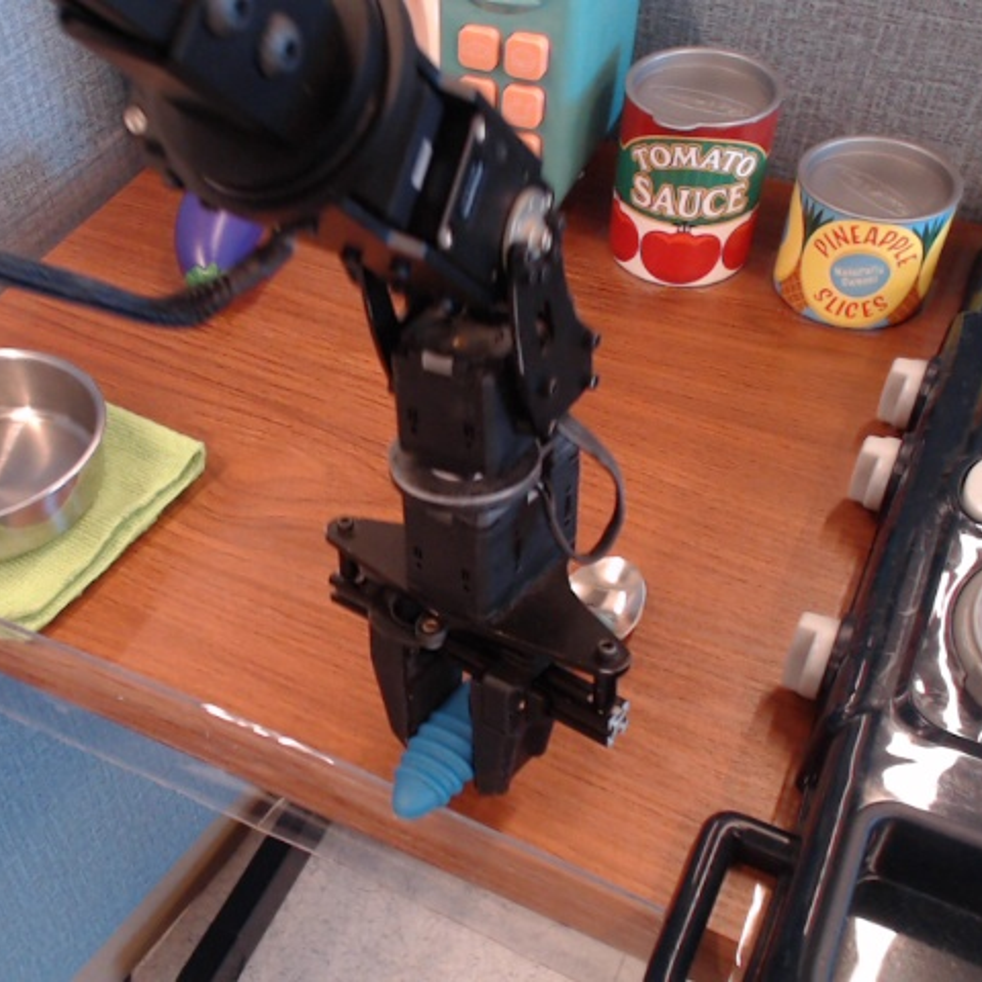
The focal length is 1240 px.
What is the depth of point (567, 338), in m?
0.300
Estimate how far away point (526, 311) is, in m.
0.274
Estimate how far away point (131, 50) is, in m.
0.180
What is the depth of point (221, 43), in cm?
17.9
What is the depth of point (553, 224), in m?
0.275
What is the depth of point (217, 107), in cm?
19.5
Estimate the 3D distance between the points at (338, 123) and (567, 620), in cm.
17.1
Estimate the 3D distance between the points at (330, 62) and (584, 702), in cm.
19.3
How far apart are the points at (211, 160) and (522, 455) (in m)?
0.134
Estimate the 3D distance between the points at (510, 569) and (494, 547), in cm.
1.4
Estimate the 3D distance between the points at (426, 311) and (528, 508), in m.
0.059
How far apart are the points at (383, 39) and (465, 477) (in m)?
0.130
